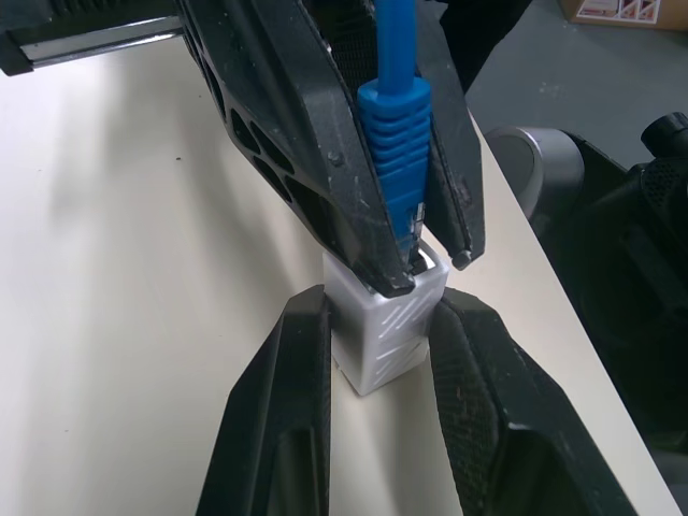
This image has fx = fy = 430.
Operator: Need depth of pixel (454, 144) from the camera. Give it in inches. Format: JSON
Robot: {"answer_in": 2.8}
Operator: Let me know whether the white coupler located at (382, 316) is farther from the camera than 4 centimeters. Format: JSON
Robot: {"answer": true}
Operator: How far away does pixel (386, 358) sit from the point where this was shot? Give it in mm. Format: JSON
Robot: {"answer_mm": 90}
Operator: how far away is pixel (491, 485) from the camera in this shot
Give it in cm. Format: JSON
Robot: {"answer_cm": 6.2}
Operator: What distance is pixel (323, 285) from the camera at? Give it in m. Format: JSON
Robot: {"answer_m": 0.095}
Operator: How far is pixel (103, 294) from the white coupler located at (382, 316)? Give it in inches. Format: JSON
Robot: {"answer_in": 3.2}
